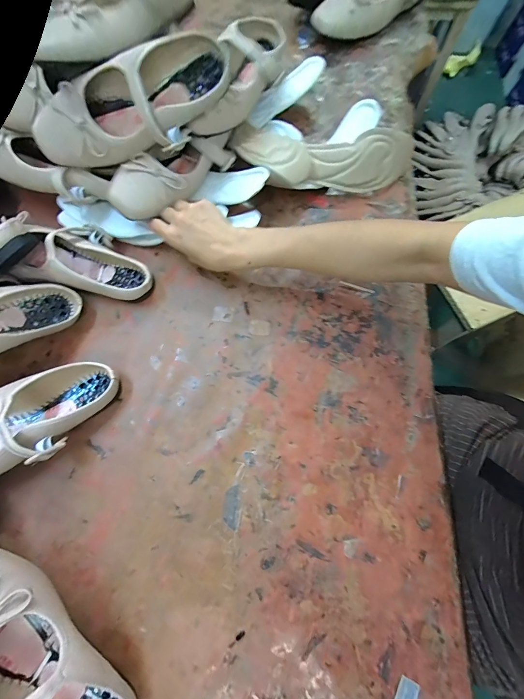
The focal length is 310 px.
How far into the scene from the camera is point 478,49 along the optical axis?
1386mm

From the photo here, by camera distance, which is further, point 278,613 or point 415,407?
point 415,407

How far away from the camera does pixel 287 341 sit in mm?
417

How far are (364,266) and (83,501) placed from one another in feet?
1.413

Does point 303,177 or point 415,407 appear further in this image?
point 303,177

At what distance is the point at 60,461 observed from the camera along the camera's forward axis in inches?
15.00

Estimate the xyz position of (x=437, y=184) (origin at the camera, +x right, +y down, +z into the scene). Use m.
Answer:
(0.591, -0.557, 1.045)

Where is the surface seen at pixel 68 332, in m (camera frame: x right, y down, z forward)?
(-0.265, -0.024, 0.424)

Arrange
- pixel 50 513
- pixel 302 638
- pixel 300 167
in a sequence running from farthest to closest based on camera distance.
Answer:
pixel 300 167 > pixel 50 513 > pixel 302 638

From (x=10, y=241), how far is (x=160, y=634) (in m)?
0.470

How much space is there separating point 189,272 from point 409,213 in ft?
1.115

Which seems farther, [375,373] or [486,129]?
[486,129]

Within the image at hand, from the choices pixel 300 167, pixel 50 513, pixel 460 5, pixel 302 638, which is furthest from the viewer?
pixel 460 5

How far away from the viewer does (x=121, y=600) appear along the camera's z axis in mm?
341

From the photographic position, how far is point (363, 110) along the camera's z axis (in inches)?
18.76

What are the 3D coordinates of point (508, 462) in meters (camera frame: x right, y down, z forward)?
(0.324, 0.149, 0.406)

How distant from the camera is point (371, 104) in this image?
18.59 inches

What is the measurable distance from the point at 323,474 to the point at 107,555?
0.875 feet

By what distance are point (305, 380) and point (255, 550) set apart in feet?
0.677

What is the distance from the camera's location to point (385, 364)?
411mm

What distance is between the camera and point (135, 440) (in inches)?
15.20

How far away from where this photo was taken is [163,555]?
0.355m

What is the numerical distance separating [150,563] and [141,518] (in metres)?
0.049
